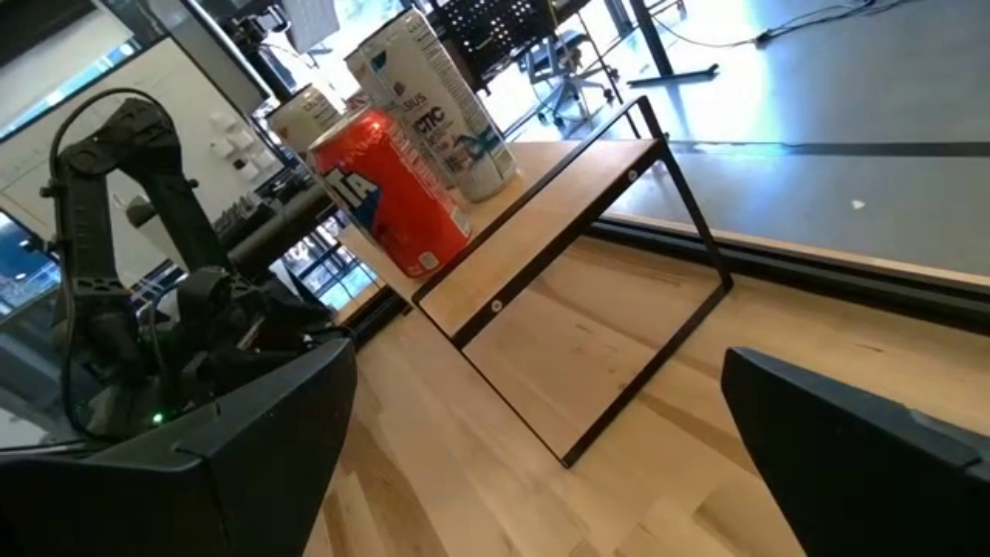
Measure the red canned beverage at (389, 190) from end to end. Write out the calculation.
Real size ~ 12.0 cm
Opposite edges: (336, 126), (448, 262)
Apparent size = sqrt((448 - 336)**2 + (262 - 126)**2) = 176 px
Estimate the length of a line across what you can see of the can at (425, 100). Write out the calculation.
Real size ~ 15.2 cm
Opposite edges: (379, 31), (489, 196)
Apparent size = sqrt((489 - 379)**2 + (196 - 31)**2) = 198 px
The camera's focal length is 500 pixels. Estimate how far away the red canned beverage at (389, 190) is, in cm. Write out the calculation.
Distance = focal length * real size / apparent size = 500 * 12.0 / 176 = 34.1 cm
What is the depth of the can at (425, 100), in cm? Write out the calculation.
Distance = focal length * real size / apparent size = 500 * 15.2 / 198 = 38.4 cm
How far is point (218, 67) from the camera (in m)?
0.997
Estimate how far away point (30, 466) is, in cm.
3.9
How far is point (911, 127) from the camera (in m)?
1.763
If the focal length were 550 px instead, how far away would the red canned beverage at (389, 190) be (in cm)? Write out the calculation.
Distance = focal length * real size / apparent size = 550 * 12.0 / 176 = 37.5 cm
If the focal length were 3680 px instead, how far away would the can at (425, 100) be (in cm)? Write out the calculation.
Distance = focal length * real size / apparent size = 3680 * 15.2 / 198 = 282.5 cm
